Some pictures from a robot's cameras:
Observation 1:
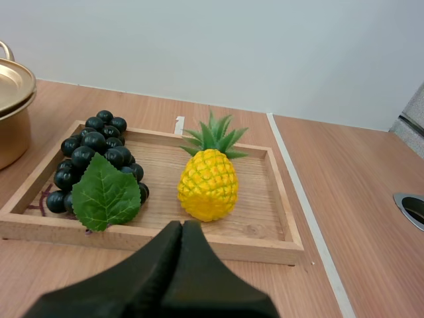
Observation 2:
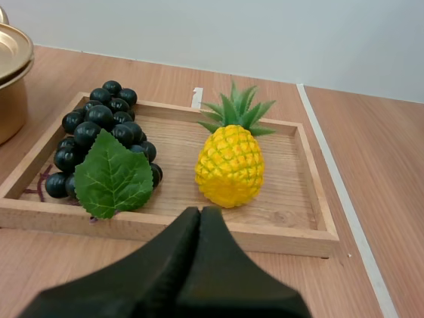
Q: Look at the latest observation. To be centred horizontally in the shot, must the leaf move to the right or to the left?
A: Right.
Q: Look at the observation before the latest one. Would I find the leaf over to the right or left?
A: Left.
